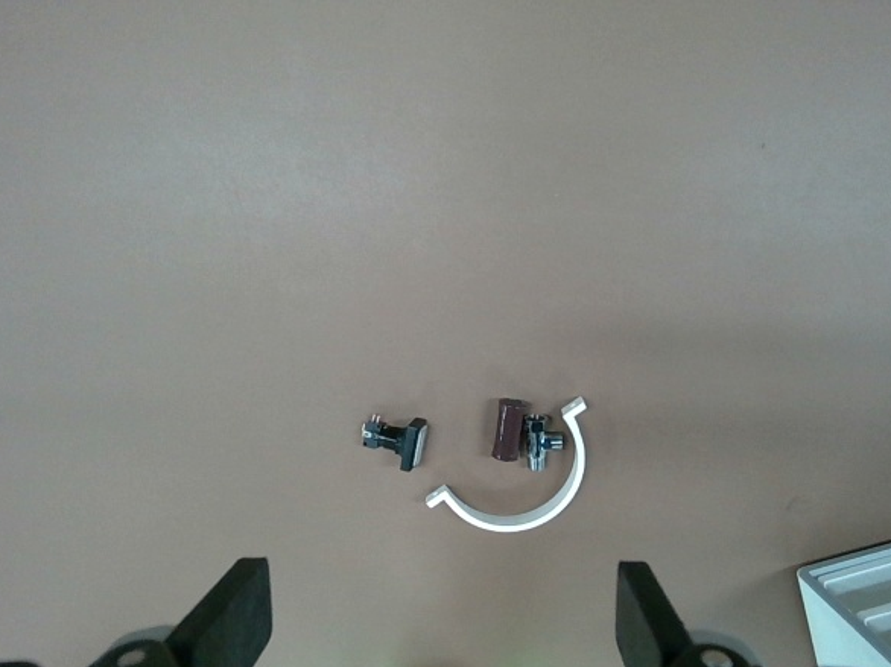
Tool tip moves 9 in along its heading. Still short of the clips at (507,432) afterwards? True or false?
True.
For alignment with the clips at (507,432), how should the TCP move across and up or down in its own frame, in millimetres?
37 mm right / 39 mm down.
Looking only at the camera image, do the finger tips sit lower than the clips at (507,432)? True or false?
True.
